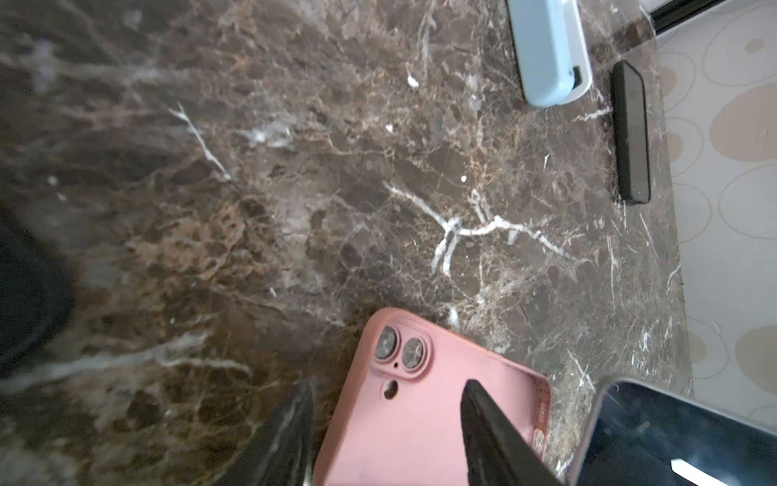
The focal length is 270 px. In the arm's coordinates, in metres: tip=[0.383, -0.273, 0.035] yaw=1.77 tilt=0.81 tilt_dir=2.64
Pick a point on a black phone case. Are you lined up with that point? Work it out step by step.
Black phone case: at (629, 114)
Going straight down, the gripper lands at: (358, 385)
Offset right in the image: about 0.339 m
Offset up in the image: about 0.210 m
Image right, in the arm's axes = (cos(yaw), sin(yaw)) = (cos(1.77), sin(1.77)) = (-0.198, 0.980)
Image up, in the arm's axes = (-sin(yaw), cos(yaw)) = (-0.980, -0.198)
Move = offset right * image right + offset up * image up = 0.339 * (-0.198, 0.980) + 0.210 * (-0.980, -0.198) = (-0.273, 0.291) m
Goal = tip + move = (0.383, -0.273) + (-0.273, 0.291) = (0.110, 0.018) m
Length of the move = sqrt((-0.273)^2 + 0.291^2) = 0.399 m
Lined up (within 0.02 m)? 0.399 >= 0.02, so no
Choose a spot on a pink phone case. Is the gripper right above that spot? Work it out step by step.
Pink phone case: at (392, 441)
Going straight down, the gripper lands at: (358, 385)
Offset right in the image: about 0.021 m
Offset up in the image: about -0.028 m
Image right, in the arm's axes = (cos(yaw), sin(yaw)) = (cos(1.77), sin(1.77)) = (-0.198, 0.980)
Image up, in the arm's axes = (-sin(yaw), cos(yaw)) = (-0.980, -0.198)
Move = offset right * image right + offset up * image up = 0.021 * (-0.198, 0.980) + (-0.028) * (-0.980, -0.198) = (0.023, 0.026) m
Goal = tip + move = (0.383, -0.273) + (0.023, 0.026) = (0.406, -0.247) m
Length of the move = sqrt(0.023^2 + 0.026^2) = 0.035 m
Lined up (within 0.02 m)? 0.035 >= 0.02, so no
